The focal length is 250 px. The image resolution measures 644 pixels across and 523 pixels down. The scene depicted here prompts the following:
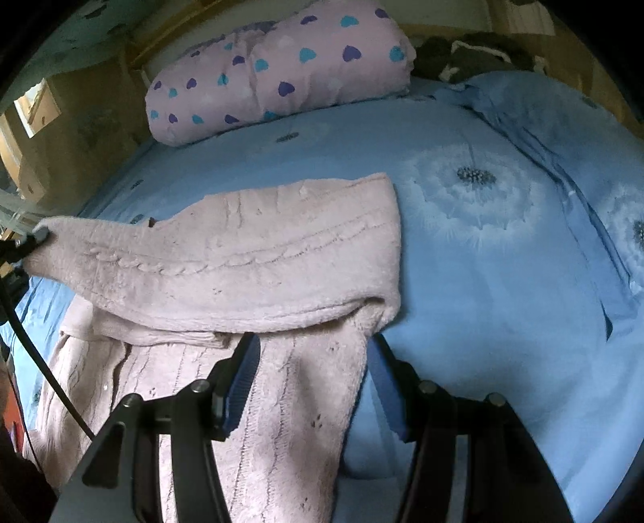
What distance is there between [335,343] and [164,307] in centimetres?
14.5

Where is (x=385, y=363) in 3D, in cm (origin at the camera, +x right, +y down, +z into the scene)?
(3.0, 3.6, 9.2)

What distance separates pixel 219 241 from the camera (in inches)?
9.14

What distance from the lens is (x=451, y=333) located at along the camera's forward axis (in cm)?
13.6

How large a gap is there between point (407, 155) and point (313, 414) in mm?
309

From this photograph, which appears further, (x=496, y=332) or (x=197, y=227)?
(x=197, y=227)

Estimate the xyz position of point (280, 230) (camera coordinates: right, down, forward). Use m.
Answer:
(-0.028, -0.039, 0.217)

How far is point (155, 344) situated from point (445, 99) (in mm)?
715

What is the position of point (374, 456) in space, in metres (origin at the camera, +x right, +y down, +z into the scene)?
(0.034, 0.099, 0.104)

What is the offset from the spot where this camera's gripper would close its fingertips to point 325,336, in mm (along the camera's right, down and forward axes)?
(7, 3, 22)

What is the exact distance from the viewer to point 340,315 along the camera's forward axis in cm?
14.6

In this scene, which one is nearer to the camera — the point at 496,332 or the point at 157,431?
the point at 157,431

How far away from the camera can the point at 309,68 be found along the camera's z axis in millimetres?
425

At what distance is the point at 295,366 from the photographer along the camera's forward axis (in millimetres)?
145

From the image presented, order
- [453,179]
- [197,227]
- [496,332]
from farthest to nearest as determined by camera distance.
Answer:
[197,227] > [453,179] > [496,332]

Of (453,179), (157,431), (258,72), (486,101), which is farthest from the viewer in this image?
(258,72)

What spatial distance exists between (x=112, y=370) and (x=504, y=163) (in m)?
0.52

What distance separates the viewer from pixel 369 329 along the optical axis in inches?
5.72

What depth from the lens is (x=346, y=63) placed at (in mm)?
400

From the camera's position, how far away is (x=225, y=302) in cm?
17.4

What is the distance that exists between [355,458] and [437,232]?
18.0cm

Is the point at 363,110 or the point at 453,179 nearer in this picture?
the point at 453,179

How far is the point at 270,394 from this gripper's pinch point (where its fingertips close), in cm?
4.8

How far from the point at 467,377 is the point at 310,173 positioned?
0.29 meters

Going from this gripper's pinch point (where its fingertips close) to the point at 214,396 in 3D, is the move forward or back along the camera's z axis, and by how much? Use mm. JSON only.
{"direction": "back", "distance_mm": 58}

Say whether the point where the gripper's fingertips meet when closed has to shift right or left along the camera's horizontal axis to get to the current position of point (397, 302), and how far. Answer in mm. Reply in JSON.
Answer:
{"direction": "right", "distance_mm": 51}

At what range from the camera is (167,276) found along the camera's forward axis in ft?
0.67
